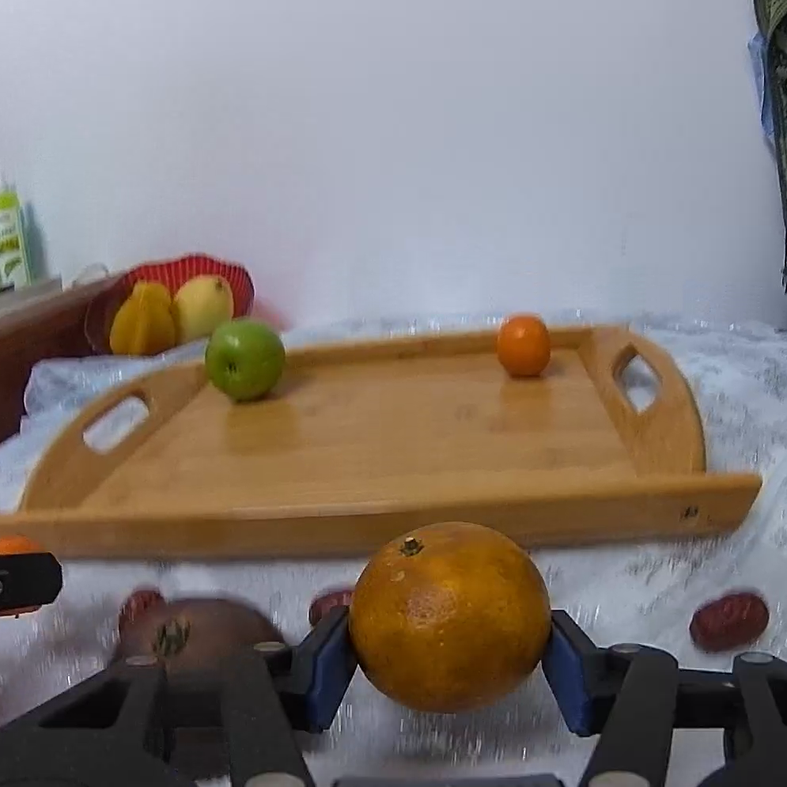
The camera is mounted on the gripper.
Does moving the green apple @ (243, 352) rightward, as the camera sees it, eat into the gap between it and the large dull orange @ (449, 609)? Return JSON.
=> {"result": "yes"}
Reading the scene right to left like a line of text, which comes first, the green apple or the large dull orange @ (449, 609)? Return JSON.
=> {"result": "the large dull orange"}
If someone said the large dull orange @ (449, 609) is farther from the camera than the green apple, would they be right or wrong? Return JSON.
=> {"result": "wrong"}
